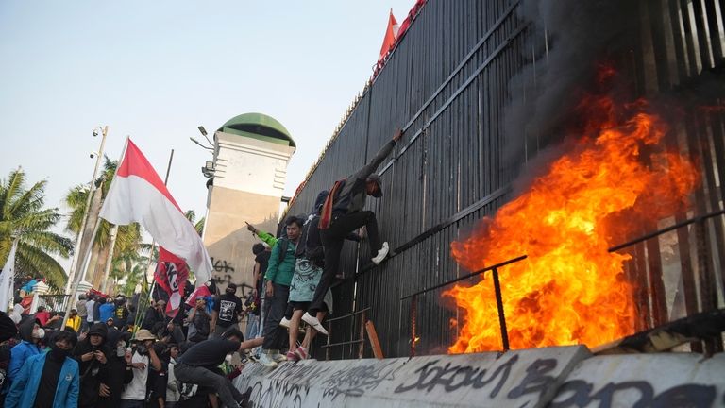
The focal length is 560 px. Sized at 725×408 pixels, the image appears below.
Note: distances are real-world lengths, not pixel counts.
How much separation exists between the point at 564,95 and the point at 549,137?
1.19 feet

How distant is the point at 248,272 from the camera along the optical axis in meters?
17.9

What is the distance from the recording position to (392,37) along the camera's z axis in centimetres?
1135

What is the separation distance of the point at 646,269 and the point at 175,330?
9935 millimetres

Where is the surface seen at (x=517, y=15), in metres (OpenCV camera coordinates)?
(1.51, -1.83, 5.42)

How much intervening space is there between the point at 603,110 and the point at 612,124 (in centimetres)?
16

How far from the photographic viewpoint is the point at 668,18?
374cm

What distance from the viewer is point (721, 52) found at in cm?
336

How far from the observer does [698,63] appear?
3479 mm

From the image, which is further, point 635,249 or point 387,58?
point 387,58

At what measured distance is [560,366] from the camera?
2898 millimetres

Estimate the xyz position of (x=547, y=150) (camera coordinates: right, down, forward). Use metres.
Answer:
(1.53, -0.44, 4.62)

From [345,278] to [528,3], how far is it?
527 cm

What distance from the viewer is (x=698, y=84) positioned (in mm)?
3443

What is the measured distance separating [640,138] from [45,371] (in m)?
7.31

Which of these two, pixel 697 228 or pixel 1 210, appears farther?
pixel 1 210

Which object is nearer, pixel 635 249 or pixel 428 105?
pixel 635 249

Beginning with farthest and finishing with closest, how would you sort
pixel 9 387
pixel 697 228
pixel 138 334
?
pixel 138 334 > pixel 9 387 > pixel 697 228

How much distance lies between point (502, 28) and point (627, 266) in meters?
3.04

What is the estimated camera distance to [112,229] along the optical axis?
32.6 m

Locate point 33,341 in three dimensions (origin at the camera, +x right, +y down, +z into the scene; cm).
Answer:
(-503, 210, 853)

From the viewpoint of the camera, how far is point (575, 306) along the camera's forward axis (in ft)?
13.3

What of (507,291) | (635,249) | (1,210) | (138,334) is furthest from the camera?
(1,210)
